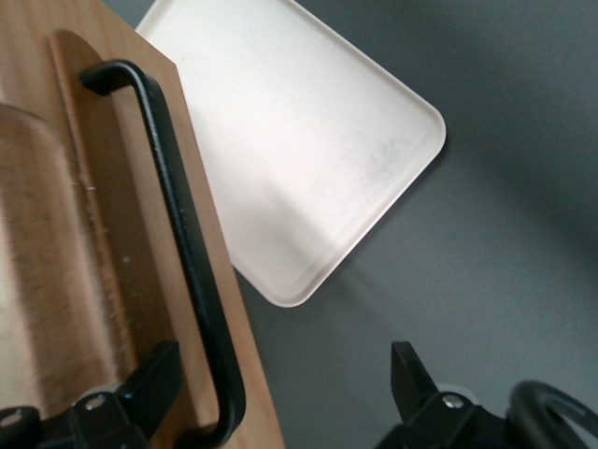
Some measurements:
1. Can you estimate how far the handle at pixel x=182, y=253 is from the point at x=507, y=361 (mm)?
354 mm
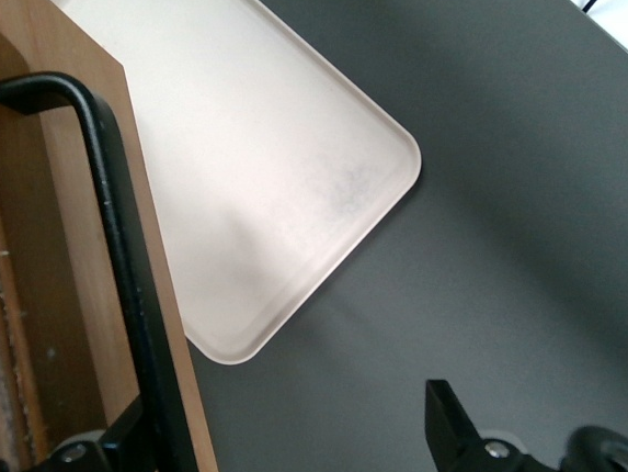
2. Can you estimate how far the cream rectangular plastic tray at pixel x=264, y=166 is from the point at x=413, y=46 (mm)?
178 mm
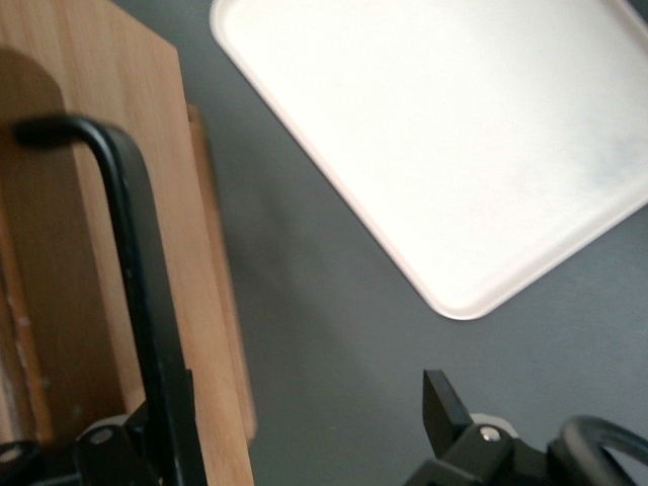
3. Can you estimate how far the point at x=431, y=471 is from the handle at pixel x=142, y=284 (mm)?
85 mm
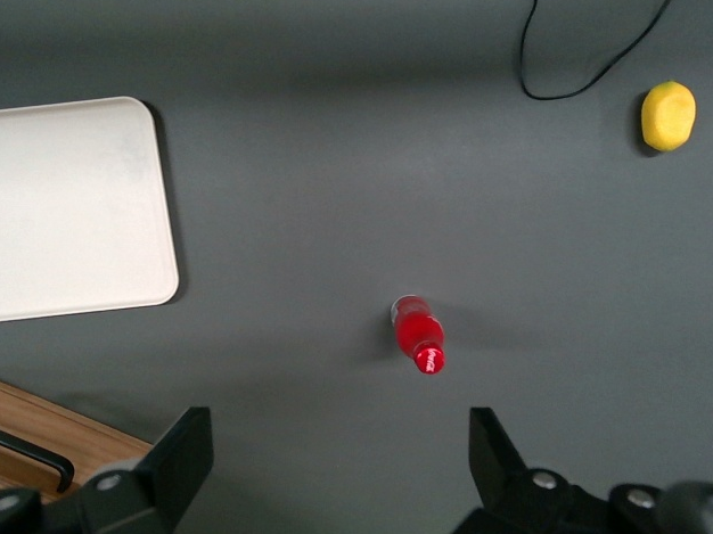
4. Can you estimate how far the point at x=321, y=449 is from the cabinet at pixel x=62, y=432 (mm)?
340 mm
